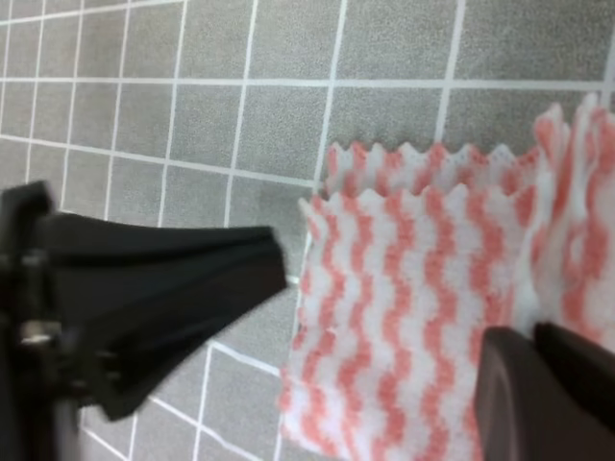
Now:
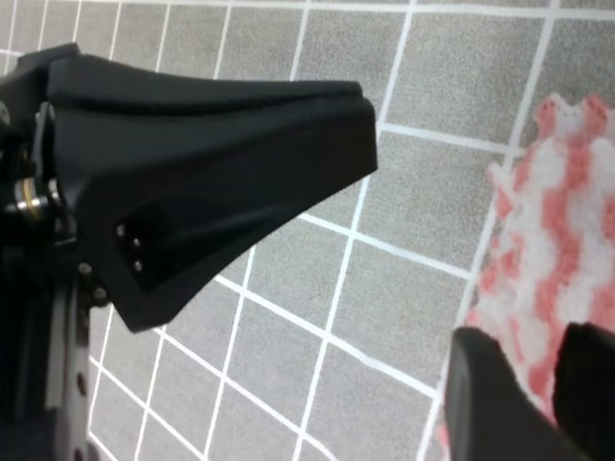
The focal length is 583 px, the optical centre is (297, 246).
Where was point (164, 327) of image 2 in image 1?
hidden
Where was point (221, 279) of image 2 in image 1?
hidden
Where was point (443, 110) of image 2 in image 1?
[272, 158]
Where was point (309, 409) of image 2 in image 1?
[203, 405]
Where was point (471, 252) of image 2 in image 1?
[299, 263]
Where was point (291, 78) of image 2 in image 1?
[169, 138]
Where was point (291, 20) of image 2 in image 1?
[165, 92]
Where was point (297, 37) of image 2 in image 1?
[170, 106]
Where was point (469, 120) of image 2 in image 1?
[289, 164]
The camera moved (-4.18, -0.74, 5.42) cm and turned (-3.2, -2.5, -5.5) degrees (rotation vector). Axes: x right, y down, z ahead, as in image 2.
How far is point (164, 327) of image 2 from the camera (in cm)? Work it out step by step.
Same point in image 1: hidden, so can't triangulate
Estimated depth ≈ 28.5 cm
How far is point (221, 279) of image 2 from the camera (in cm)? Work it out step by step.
Same point in image 1: hidden, so can't triangulate
Estimated depth ≈ 25.8 cm
